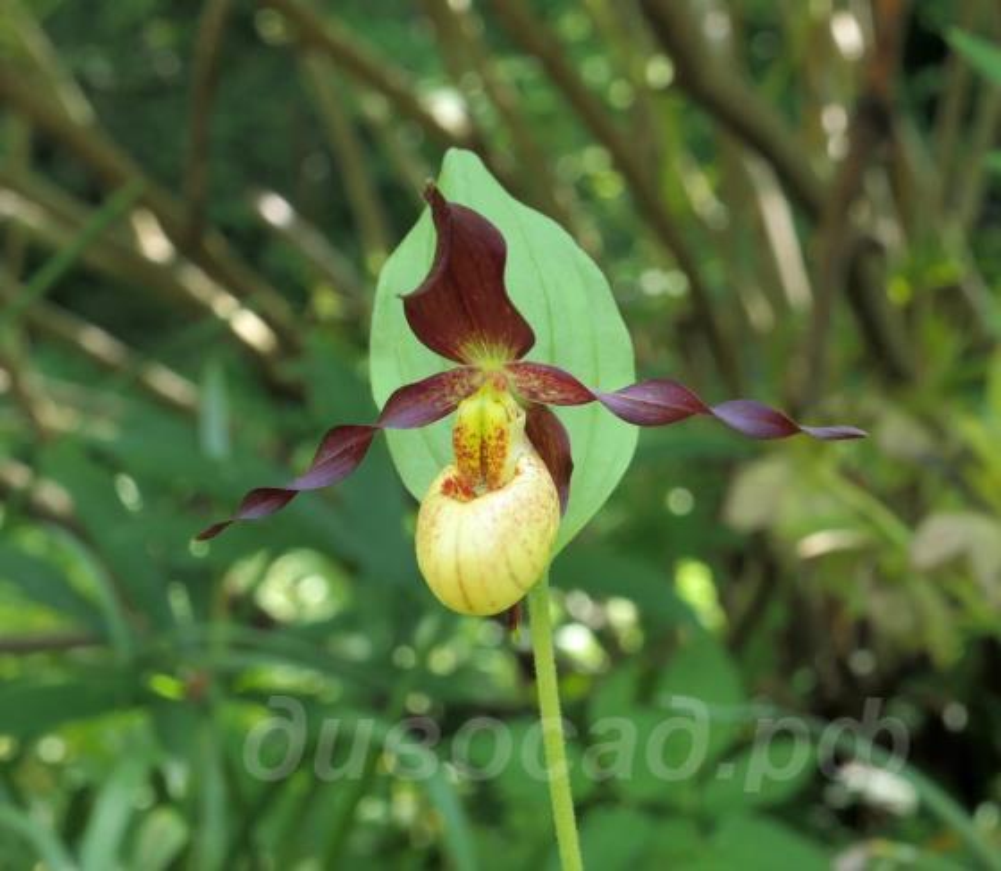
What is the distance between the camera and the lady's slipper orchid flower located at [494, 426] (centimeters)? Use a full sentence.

Measured from the camera, the lady's slipper orchid flower located at [494, 426] is 34.4 cm away.

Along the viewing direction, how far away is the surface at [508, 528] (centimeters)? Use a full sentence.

The surface at [508, 528] sits 31.6 cm from the camera.

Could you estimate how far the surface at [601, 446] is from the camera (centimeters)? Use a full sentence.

The scene depth at the surface at [601, 446] is 33.7 cm.

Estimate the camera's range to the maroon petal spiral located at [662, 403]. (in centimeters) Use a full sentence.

From the viewpoint of this photo, the maroon petal spiral located at [662, 403] is 32.5 cm away.

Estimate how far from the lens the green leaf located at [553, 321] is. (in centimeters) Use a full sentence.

The distance between the lens and the green leaf located at [553, 321] is 33.9 cm.

